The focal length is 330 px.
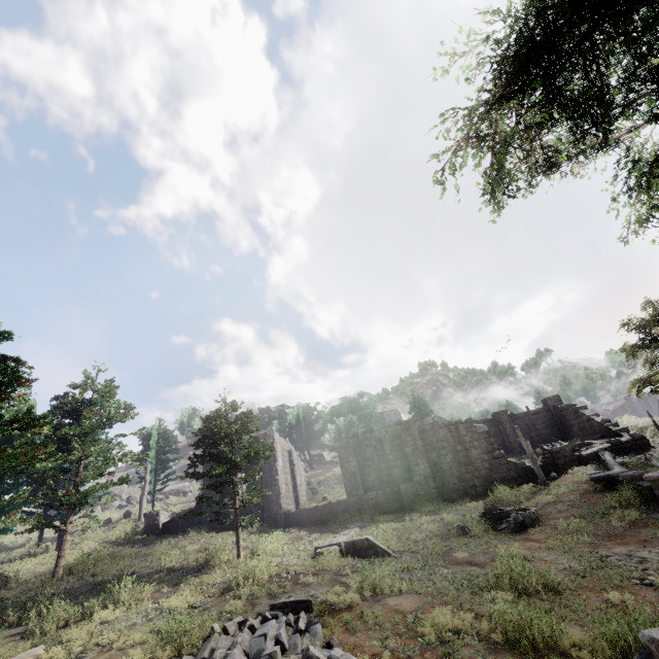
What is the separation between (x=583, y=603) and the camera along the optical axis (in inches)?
332

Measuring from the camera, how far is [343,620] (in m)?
8.55

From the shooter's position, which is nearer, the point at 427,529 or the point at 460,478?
the point at 427,529

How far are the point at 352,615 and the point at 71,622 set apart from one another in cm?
878

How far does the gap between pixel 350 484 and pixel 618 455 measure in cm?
1773

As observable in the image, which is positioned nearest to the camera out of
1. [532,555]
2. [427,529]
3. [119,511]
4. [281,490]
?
[532,555]

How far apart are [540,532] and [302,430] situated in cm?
5363

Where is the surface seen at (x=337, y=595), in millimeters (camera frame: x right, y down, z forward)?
(217, 7466, 9242)

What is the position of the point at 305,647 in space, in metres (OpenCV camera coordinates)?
(-0.52, 6.84, 7.09)

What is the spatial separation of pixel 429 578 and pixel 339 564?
3.61 m

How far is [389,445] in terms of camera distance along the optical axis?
25.1 metres

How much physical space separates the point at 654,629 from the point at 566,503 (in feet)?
45.2

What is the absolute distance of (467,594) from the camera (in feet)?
31.2

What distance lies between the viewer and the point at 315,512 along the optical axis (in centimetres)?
2383

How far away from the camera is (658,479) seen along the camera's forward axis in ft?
42.5

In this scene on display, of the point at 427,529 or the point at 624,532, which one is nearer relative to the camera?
the point at 624,532

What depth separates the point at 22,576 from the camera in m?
18.4

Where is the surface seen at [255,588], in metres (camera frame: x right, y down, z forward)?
(-2.49, 8.74, 11.12)

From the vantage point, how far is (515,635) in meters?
6.55

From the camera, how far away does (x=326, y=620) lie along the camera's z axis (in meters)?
8.51

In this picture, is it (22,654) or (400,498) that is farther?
(400,498)

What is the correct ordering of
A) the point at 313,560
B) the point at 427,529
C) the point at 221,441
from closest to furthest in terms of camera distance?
the point at 313,560
the point at 221,441
the point at 427,529

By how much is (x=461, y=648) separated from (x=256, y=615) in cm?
521
